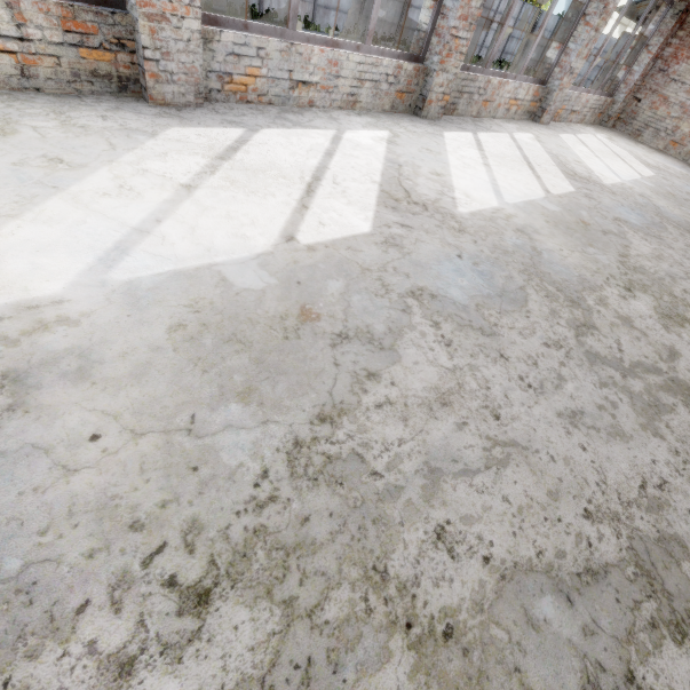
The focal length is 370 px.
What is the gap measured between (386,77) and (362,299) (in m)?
5.04

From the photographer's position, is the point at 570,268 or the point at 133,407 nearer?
the point at 133,407

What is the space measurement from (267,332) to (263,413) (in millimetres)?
555

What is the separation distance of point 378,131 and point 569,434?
16.3 ft

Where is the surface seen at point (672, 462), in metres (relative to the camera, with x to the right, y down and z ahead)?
(2.01, 0.73, 2.21)

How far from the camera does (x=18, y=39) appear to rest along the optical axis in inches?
129

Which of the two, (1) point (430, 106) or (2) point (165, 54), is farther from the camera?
(1) point (430, 106)

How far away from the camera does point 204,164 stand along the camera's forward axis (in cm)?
339

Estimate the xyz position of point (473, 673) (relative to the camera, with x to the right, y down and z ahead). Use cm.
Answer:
(45, 116, 127)

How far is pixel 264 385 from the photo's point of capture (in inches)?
74.6

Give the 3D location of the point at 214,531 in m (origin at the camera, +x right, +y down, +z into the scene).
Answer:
(-0.50, 0.71, 1.39)

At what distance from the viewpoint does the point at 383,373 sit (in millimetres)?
2149

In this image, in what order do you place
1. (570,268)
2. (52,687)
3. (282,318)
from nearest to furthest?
1. (52,687)
2. (282,318)
3. (570,268)

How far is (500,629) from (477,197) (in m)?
4.42

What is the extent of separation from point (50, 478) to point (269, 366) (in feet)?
3.28

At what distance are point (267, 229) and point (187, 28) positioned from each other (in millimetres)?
2629

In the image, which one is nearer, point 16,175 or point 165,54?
point 16,175

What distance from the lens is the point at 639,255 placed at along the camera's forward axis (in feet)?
14.8

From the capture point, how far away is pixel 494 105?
7887 millimetres

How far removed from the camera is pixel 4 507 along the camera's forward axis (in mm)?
1285

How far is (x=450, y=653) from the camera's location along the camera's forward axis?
4.24ft

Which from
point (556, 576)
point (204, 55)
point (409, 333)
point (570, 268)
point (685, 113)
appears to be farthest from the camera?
point (685, 113)

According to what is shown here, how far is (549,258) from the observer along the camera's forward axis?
12.6 ft
